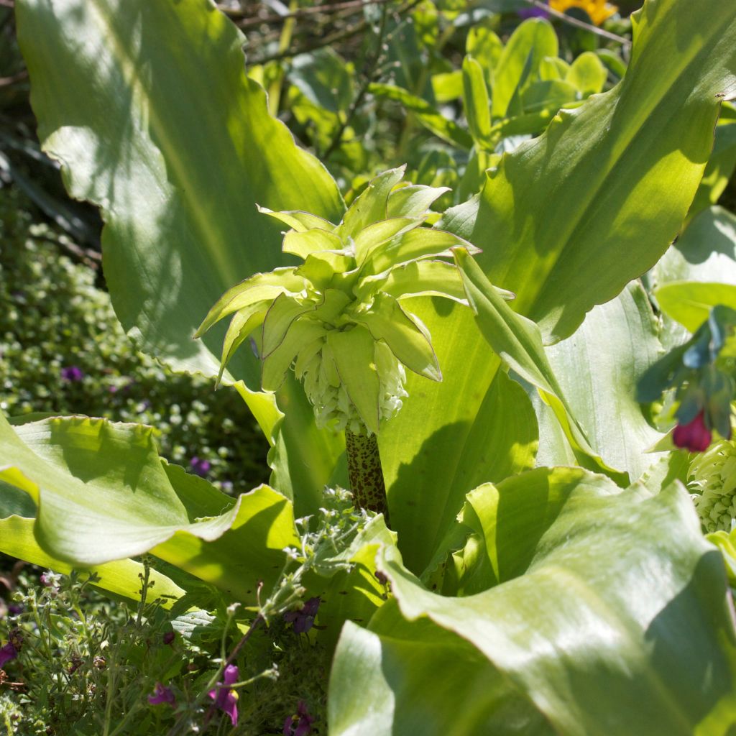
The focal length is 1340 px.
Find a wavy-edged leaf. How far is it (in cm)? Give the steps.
Position in the image: (525, 357)
Edges: (455, 251), (624, 483)
Apparent span = √((624 − 455)² + (483 − 251)²) = 287 px
Real span ≈ 14.6 cm
Depth = focal length × real span ÷ apparent span = 1340 × 14.6 ÷ 287 = 68.2 cm
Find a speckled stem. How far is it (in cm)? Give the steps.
Position in the image: (366, 472)
Edges: (348, 429), (387, 523)
Apparent span = √((387 − 348)² + (523 − 429)²) = 102 px
Real span ≈ 5.8 cm
Depth = focal length × real span ÷ apparent span = 1340 × 5.8 ÷ 102 = 76.2 cm
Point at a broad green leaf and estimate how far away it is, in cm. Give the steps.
Position in the image: (451, 439)
Edges: (418, 572), (471, 311)
Apparent span = √((471 − 418)² + (572 − 311)²) = 266 px
Real span ≈ 15.9 cm
Depth = focal length × real span ÷ apparent span = 1340 × 15.9 ÷ 266 = 80.1 cm
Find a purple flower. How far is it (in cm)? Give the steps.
Position in the image: (227, 694)
Edges: (228, 665), (233, 724)
Apparent span = √((233 − 228)² + (724 − 665)²) = 59 px
Real span ≈ 2.9 cm
Depth = focal length × real span ÷ apparent span = 1340 × 2.9 ÷ 59 = 65.9 cm
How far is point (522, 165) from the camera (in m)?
0.802
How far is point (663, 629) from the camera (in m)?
0.566
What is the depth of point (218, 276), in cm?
85.3
